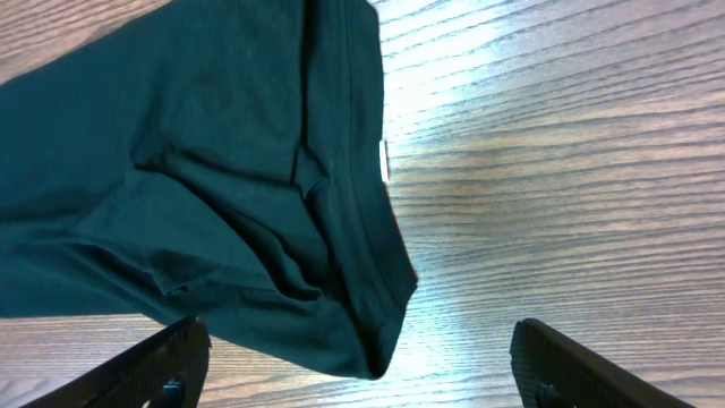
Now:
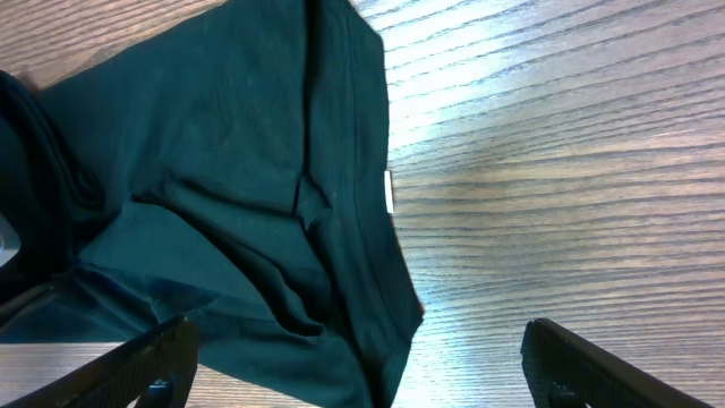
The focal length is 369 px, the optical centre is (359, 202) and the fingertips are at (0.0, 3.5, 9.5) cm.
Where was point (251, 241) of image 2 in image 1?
[251, 210]
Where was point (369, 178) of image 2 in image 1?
[365, 148]
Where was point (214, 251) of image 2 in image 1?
[217, 219]
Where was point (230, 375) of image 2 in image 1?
[230, 342]
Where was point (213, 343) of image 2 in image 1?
[214, 311]
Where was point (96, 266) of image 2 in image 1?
[95, 240]
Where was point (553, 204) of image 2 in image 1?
[542, 170]
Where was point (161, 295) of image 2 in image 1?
[162, 266]
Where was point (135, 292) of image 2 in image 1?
[136, 264]
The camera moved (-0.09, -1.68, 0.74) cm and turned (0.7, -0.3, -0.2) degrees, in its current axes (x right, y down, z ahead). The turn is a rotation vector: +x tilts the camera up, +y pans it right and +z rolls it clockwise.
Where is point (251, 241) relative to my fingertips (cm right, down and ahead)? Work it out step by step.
In image 1: (251, 210)
Lens distortion: small
With the camera's turn undone = (251, 210) rotated by (-0.7, 0.3, 0.2) degrees = (253, 214)
Disparity in y = 214 - 241 = -27 px
Pixels from centre = 214 - 202 = 12 px
Depth = (focal length * move down - pixels from centre * move ahead) / disparity = (369 * (-1.68) - 12 * 0.74) / (-27) = (-619.92 - 8.88) / (-27) = -628.8 / (-27) = 23.3 cm
Right of the camera = (x - centre x) * depth / focal length = (251 - 359) * 23.3 / 369 = -6.8 cm
Down from the camera = (y - centre y) * depth / focal length = (241 - 202) * 23.3 / 369 = 2.5 cm
Offset = (right, down, depth) - fingertips = (-6.8, 2.5, 23.3) - (0.0, 3.5, 9.5) = (-6.8, -1.0, 13.8) cm
Is that point where the fingertips would close? no
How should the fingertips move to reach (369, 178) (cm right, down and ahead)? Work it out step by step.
In image 1: (365, 148)
Lens distortion: small
With the camera's turn undone = (365, 148) rotated by (-0.7, 0.3, 0.2) degrees = (367, 153)
Disparity in y = 153 - 178 = -25 px
Pixels from centre = 153 - 202 = -49 px
Depth = (focal length * move down - pixels from centre * move ahead) / disparity = (369 * (-1.68) - (-49) * 0.74) / (-25) = (-619.92 - (-36.26)) / (-25) = -583.66 / (-25) = 23.3 cm
Right of the camera = (x - centre x) * depth / focal length = (369 - 359) * 23.3 / 369 = 0.6 cm
Down from the camera = (y - centre y) * depth / focal length = (178 - 202) * 23.3 / 369 = -1.5 cm
Offset = (right, down, depth) - fingertips = (0.6, -1.5, 23.3) - (0.0, 3.5, 9.5) = (0.6, -5.0, 13.8) cm
Is that point where the fingertips would close? no
